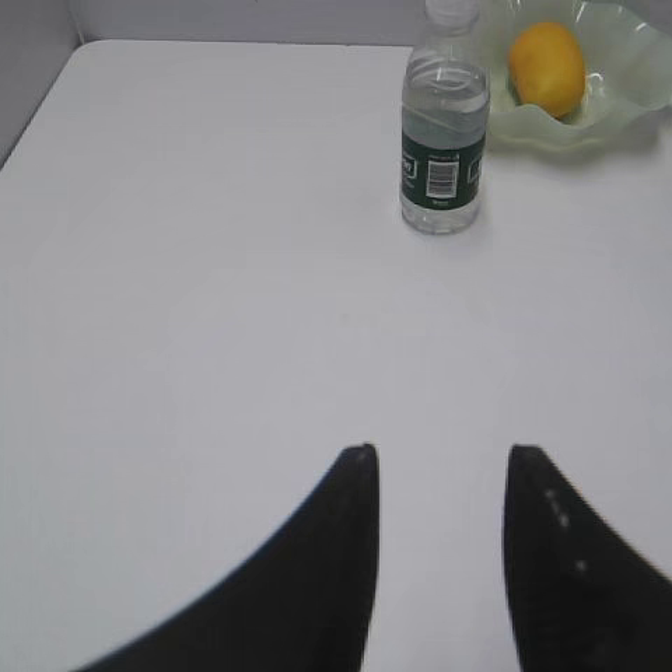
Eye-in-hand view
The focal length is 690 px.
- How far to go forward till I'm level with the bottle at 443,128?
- 356 mm
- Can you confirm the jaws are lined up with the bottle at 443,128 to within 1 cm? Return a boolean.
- False
